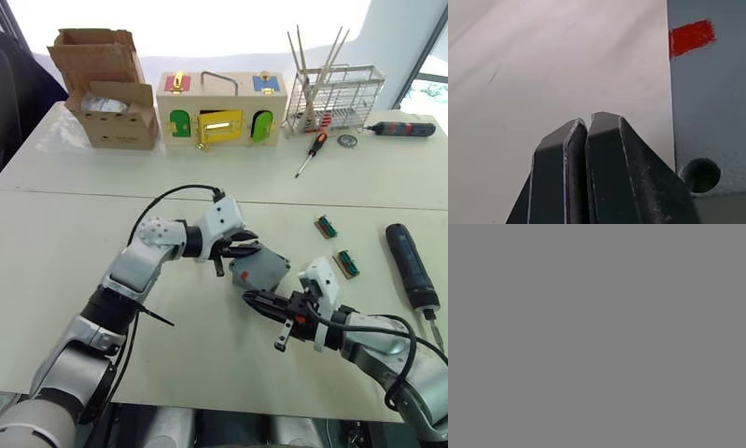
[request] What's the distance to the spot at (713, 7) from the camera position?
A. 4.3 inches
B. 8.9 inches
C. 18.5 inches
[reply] A.
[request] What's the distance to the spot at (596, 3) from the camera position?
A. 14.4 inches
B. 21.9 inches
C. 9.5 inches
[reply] C.
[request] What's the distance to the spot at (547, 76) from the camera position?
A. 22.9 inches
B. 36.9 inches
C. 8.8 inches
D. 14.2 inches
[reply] C.
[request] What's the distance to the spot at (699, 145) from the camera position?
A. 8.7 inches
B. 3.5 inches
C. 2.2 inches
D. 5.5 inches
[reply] B.
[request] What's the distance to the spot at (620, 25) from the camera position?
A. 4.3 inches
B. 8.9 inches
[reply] B.
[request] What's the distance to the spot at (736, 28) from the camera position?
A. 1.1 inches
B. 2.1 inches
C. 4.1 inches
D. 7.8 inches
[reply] C.
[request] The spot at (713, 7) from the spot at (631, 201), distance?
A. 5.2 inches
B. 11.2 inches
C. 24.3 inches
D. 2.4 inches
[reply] D.
